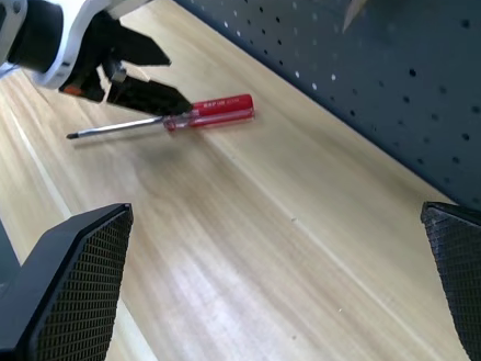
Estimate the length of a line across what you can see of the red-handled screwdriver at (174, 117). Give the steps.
Physical span ~ 18.1 cm
Opposite edges: (67, 134), (252, 106)
Apparent span = sqrt((252 - 67)**2 + (134 - 106)**2) = 187 px
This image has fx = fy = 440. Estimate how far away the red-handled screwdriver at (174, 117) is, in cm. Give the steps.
Depth = focal length * physical span / apparent span = 440 * 18.1 / 187 = 42.6 cm
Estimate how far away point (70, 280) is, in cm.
7.0
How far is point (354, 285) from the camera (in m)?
0.29
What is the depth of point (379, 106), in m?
0.33
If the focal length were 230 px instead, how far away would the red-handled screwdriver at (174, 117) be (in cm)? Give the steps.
Depth = focal length * physical span / apparent span = 230 * 18.1 / 187 = 22.3 cm
